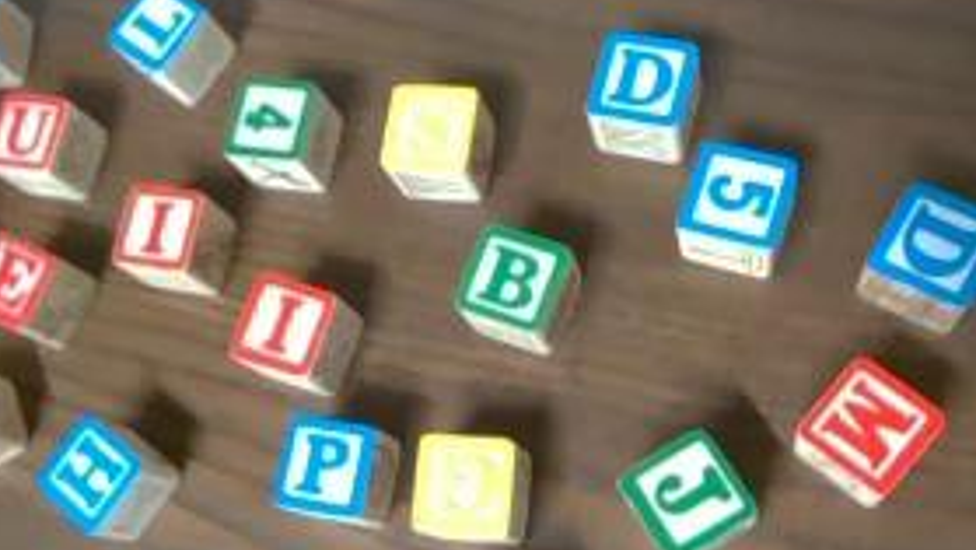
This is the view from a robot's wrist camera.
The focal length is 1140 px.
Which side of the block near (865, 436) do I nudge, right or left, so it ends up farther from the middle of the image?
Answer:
left
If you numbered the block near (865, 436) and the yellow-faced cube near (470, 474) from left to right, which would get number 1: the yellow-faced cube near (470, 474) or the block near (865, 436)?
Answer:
the yellow-faced cube
